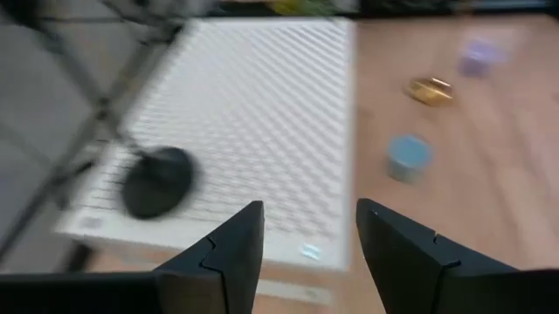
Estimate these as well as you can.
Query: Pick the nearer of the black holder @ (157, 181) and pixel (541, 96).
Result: The black holder @ (157, 181), by the look of it.
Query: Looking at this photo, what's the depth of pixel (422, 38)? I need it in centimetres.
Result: Pixel (422, 38) sits about 55.9 cm away.
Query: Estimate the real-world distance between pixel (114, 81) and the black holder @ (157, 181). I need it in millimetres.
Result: They're about 2150 mm apart.
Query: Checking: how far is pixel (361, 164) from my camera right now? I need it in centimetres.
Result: Somewhere near 39.4 cm.
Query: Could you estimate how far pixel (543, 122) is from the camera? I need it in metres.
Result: Looks like 0.410 m.
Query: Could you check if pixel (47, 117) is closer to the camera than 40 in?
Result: no
